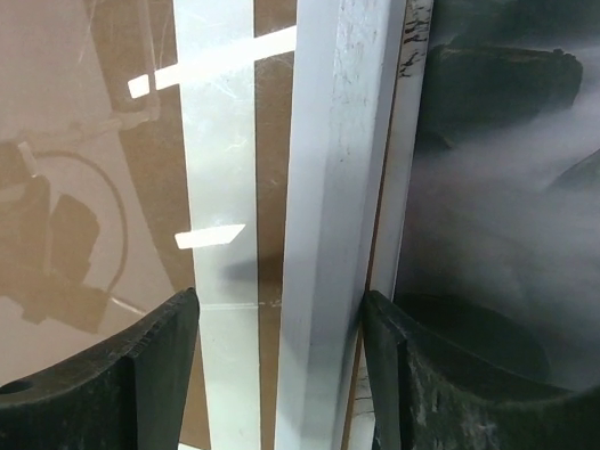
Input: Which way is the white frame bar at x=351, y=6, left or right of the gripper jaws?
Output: Right!
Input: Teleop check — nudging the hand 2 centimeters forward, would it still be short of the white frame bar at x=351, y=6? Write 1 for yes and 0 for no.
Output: 1
